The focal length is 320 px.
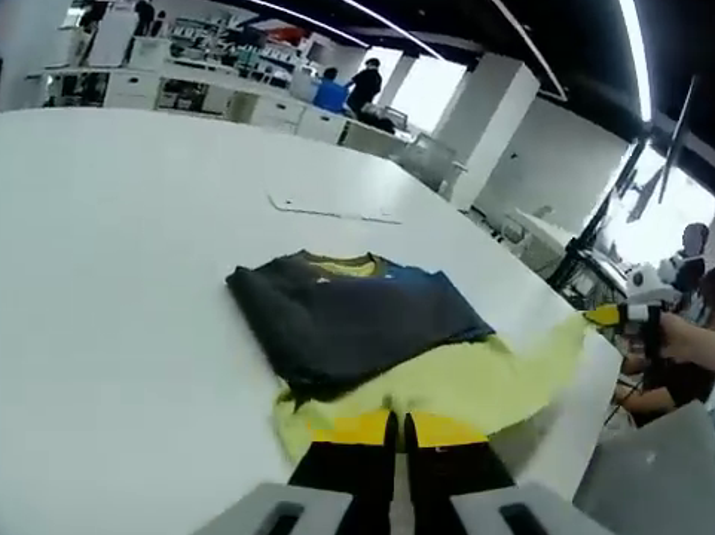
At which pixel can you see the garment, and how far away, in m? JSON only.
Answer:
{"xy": [353, 324], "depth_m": 0.312}

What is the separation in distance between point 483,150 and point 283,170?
161.18 inches

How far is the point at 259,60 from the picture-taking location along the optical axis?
4.914m

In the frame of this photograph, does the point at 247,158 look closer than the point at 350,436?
No

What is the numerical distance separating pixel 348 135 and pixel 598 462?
114.44 inches

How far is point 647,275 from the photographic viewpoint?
323 millimetres

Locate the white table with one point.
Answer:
(85, 302)

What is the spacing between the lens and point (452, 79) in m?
4.866

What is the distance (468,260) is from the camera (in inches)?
26.37

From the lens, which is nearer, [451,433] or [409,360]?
[451,433]

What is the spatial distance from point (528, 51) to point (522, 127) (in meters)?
1.486

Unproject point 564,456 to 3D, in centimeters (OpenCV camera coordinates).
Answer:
(24.5, 23.2, 26.7)

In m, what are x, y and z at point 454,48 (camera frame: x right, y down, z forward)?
(1.565, -3.933, 4.370)

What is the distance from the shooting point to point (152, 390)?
0.192m

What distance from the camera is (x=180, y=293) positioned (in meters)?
0.287

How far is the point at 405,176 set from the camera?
1.182 meters

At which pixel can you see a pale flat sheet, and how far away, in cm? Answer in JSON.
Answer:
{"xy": [338, 208], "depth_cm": 61.8}

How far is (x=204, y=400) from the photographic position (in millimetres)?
208

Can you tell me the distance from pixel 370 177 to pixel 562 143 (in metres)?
4.574

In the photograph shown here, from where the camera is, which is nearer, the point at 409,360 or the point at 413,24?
the point at 409,360
